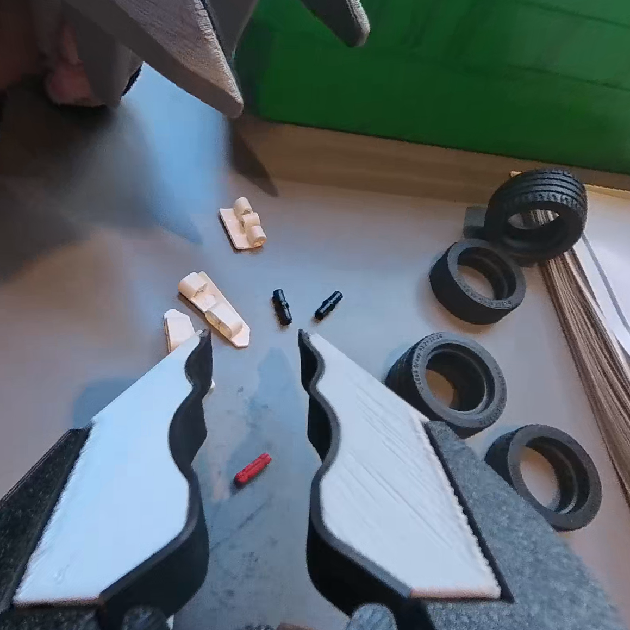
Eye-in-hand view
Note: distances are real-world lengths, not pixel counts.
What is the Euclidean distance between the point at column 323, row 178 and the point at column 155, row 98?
approx 10.0 centimeters
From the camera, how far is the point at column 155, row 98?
24.7 centimeters.
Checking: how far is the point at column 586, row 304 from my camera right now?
Approximately 23.7 centimeters.
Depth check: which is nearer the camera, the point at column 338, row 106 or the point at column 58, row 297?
Going with the point at column 58, row 297.
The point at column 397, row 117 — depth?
It's about 27.3 centimeters away.
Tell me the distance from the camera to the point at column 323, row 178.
The camera is 25.2 centimeters from the point at column 323, row 178.
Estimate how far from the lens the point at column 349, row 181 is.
Roughly 25.8 centimeters from the viewpoint.
